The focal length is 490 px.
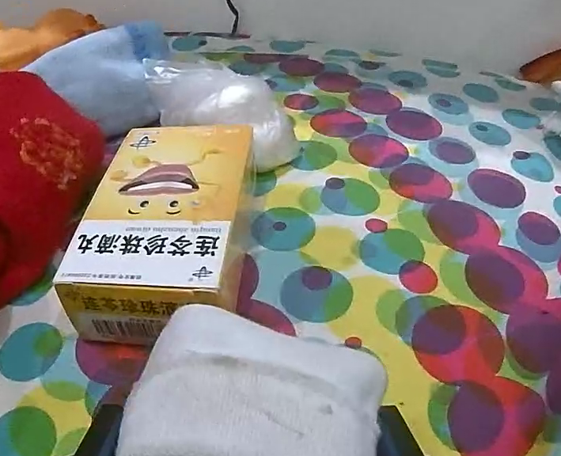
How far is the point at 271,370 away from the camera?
0.307 ft

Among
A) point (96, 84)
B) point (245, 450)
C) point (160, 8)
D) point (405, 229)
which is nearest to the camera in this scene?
point (245, 450)

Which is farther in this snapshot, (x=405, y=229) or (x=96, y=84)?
(x=96, y=84)

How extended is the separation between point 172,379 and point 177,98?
143 mm

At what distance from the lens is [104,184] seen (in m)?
0.163

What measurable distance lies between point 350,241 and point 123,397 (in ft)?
0.325

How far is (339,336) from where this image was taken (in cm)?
15.2

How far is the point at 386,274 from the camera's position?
6.71 inches

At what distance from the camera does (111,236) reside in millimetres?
143

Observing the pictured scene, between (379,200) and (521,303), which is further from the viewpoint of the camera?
(379,200)

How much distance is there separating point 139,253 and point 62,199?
0.061 m

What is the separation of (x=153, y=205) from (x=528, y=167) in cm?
18.0

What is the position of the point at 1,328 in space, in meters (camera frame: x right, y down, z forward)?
(-0.101, 0.034, 0.154)

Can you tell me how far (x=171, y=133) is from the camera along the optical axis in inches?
7.35

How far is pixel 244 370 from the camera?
9.2 centimetres

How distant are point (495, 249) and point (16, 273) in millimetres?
184

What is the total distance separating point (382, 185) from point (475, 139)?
0.233 ft

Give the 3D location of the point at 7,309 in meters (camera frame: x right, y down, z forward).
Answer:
(-0.102, 0.028, 0.160)

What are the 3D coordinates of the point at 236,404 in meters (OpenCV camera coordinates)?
(-0.008, 0.033, 0.087)

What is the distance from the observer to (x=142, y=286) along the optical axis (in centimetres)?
12.9

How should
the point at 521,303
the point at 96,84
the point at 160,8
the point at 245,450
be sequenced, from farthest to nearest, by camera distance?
the point at 160,8
the point at 96,84
the point at 521,303
the point at 245,450

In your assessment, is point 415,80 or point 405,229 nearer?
point 405,229

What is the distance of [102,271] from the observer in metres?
0.132
